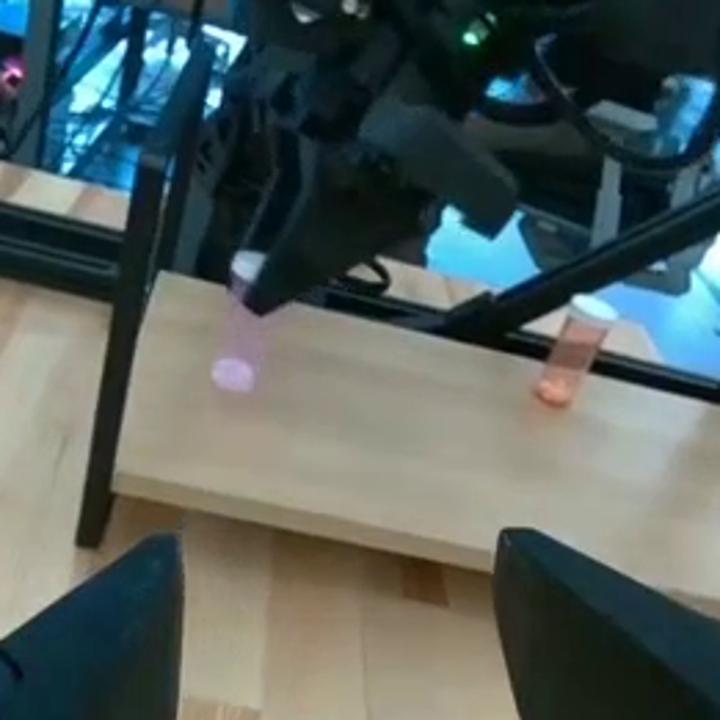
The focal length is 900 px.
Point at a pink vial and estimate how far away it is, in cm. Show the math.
Location: (588, 313)
Endpoints: (548, 400), (598, 301)
Size in pixels = √((598 − 548)² + (400 − 301)²) = 111 px
Actual size ≈ 6.2 cm
Distance = focal length × actual size ÷ size in pixels = 900 × 6.2 ÷ 111 = 50.3 cm
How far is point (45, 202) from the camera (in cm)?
66.4
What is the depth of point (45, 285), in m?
0.579
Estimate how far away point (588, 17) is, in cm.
29.9
